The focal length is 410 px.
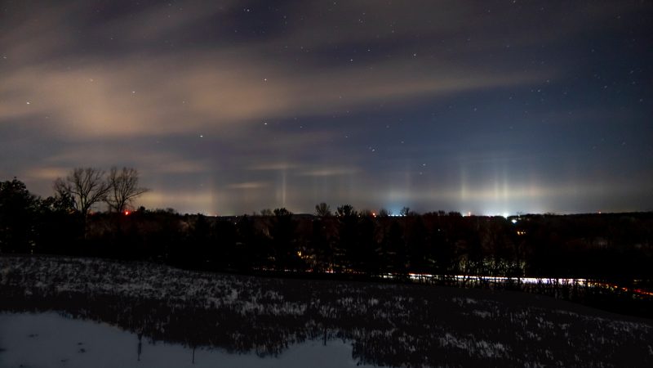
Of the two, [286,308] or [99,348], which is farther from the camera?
[286,308]

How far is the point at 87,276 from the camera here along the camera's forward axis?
104ft

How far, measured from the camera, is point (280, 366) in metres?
12.9

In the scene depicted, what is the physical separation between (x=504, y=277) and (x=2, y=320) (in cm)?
6738

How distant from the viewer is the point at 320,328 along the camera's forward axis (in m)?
18.7

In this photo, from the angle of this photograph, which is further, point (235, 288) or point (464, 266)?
point (464, 266)

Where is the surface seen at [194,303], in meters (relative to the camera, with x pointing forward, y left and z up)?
(23.55, 7.49, -6.79)

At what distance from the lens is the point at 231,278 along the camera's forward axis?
39688mm

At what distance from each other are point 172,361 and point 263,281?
26.4 meters

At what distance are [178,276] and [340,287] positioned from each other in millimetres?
14570

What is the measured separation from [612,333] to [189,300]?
84.9 feet

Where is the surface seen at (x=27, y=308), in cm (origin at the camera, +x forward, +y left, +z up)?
(1708, 1232, -513)

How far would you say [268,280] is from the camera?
41.2 m

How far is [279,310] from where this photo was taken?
2325 cm

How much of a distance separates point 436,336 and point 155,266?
35039 mm

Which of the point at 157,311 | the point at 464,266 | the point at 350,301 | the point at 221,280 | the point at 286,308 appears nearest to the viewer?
the point at 157,311

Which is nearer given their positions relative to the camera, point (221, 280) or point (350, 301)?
point (350, 301)

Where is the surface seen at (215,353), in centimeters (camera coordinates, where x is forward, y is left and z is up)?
(1380, 371, -564)

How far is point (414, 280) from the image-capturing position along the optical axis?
169ft

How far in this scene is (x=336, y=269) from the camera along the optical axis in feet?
179

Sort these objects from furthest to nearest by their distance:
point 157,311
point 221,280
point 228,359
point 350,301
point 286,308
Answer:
point 221,280, point 350,301, point 286,308, point 157,311, point 228,359

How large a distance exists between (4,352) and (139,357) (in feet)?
12.1

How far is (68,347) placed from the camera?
12984mm
